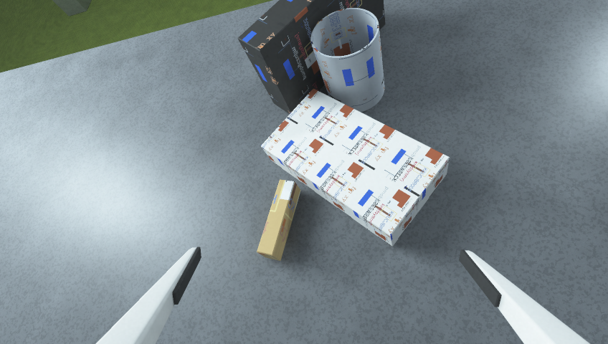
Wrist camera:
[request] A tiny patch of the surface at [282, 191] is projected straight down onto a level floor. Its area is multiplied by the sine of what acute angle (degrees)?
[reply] 90
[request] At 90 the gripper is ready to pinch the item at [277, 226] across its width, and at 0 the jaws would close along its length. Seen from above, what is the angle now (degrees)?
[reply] 75
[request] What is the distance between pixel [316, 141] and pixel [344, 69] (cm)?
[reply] 7.6
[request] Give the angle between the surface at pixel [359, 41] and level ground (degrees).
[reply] 90
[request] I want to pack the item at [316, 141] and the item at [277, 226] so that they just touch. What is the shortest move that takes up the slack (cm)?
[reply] 0.8
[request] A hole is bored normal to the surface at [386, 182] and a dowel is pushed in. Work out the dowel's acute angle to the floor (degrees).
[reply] 90
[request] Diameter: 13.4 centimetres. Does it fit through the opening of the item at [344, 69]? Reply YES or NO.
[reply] NO
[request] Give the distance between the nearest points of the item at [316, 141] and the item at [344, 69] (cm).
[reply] 0.8
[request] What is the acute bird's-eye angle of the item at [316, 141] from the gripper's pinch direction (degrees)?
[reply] 41
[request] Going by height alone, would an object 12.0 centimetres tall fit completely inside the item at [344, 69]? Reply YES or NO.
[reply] NO
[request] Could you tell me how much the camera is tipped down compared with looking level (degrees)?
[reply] 58
